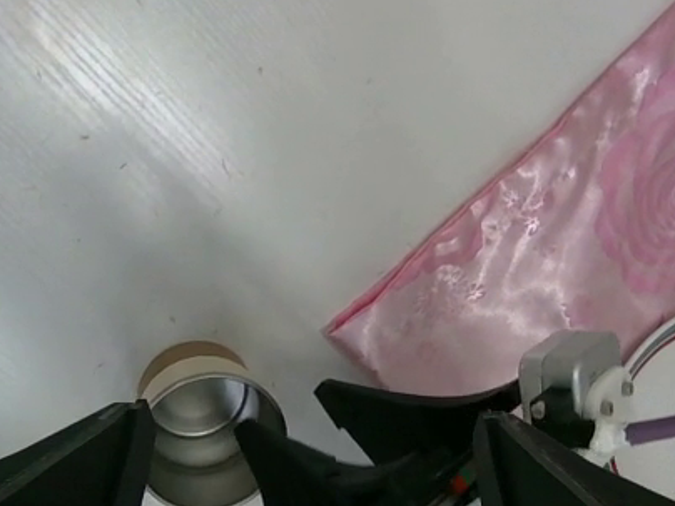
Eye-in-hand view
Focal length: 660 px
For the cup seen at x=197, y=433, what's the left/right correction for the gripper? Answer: Estimate: 76 millimeters left.
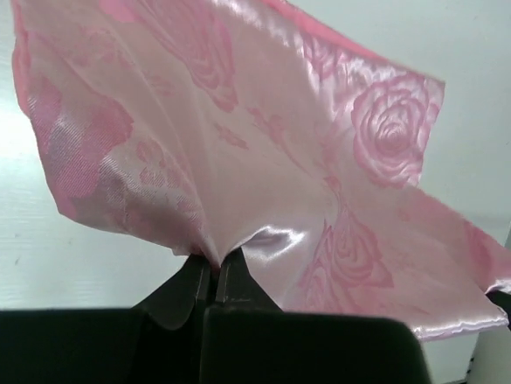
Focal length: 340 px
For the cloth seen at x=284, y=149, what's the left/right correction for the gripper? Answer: Estimate: 64 millimeters right.
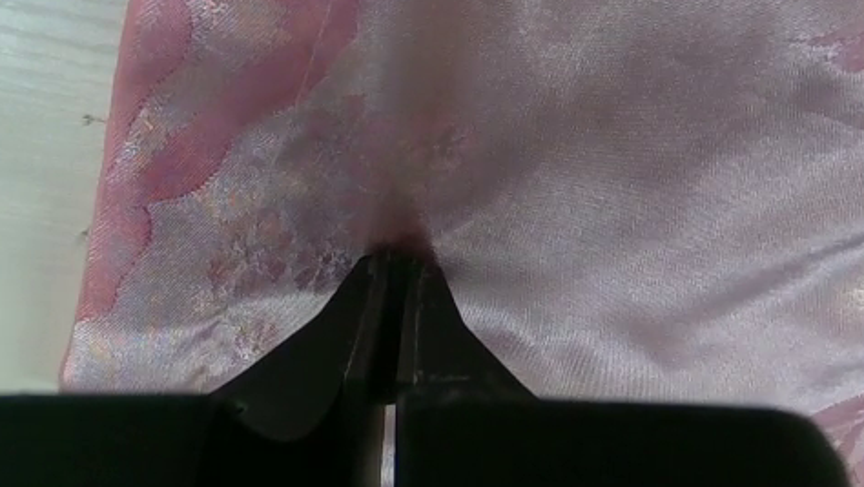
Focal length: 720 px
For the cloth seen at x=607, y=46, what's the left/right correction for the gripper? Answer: Estimate: 36 millimeters right.
